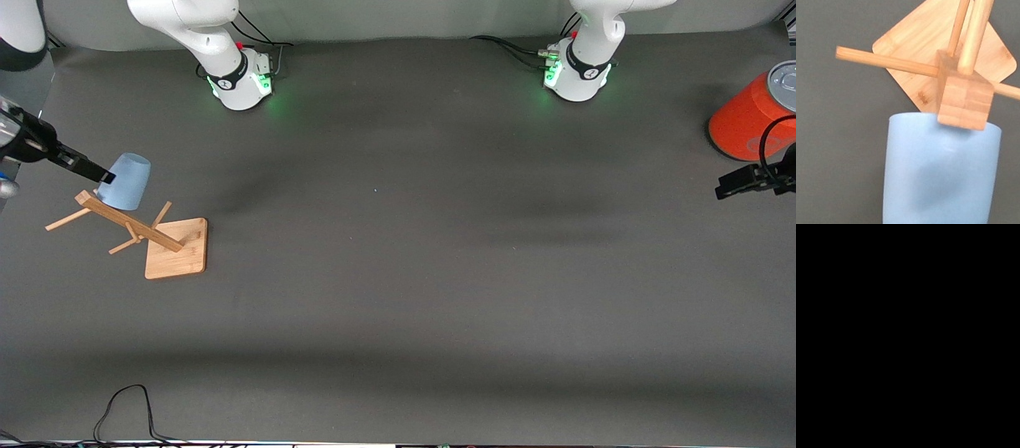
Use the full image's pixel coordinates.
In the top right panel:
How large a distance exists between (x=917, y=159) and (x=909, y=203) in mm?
28

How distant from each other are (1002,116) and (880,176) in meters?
0.225

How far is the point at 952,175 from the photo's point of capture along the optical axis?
0.184m

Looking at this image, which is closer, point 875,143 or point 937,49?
point 937,49

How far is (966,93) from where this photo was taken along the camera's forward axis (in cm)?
16.0

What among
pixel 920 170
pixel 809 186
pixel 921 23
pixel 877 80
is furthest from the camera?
pixel 809 186

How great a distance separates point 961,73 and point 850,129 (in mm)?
370

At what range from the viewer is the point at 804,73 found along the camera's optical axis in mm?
515

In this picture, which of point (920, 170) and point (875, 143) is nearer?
point (920, 170)

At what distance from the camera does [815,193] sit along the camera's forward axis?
0.559 metres

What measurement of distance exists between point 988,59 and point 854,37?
20.5 centimetres

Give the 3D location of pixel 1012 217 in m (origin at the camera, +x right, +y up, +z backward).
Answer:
(0.184, -0.186, -0.548)

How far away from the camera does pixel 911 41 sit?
484mm

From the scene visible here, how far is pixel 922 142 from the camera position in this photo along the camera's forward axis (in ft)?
0.608

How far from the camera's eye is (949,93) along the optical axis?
160mm

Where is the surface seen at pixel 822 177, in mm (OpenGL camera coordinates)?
(-143, -111, -552)

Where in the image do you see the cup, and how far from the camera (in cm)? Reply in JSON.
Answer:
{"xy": [938, 203], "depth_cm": 18.5}

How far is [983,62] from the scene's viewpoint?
19.12 inches
